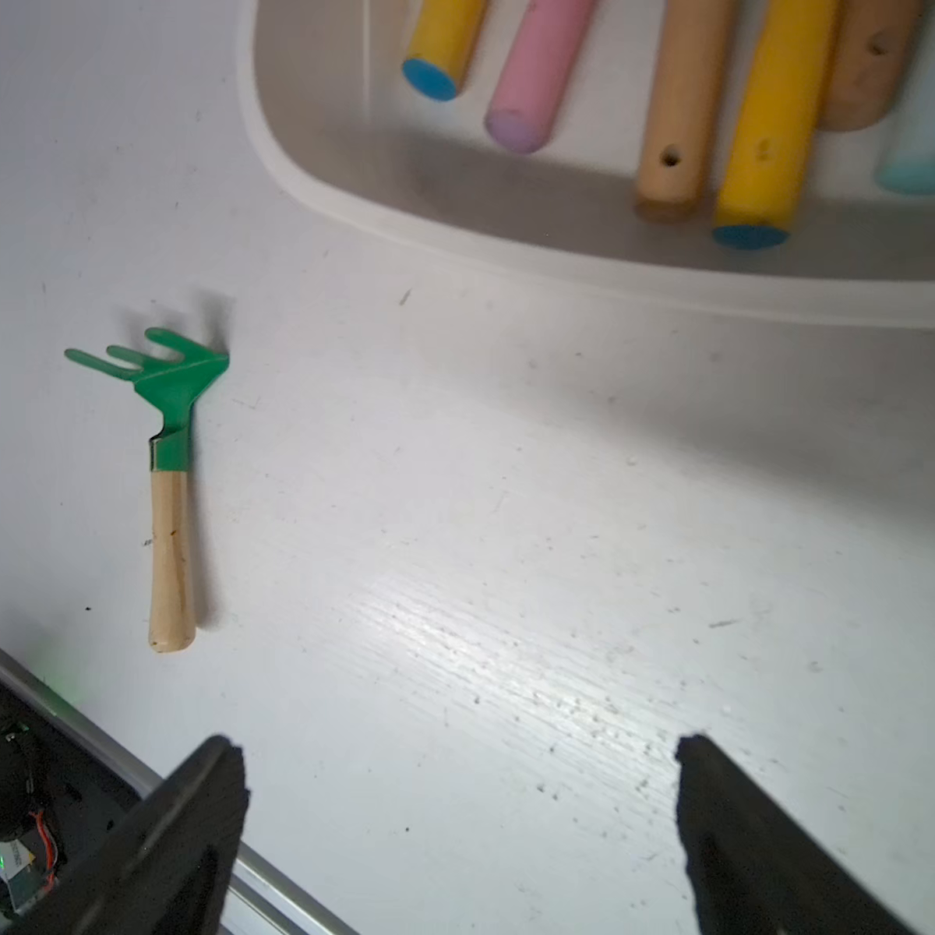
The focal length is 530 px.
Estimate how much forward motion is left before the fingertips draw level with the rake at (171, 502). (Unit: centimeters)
about 17.9 centimeters
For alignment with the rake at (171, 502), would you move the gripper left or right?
left
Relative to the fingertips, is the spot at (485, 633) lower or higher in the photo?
higher
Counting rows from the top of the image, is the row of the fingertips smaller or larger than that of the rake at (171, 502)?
larger
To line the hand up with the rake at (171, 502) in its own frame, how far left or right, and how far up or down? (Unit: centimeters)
left by 15.2 centimeters; down by 5.6 centimeters
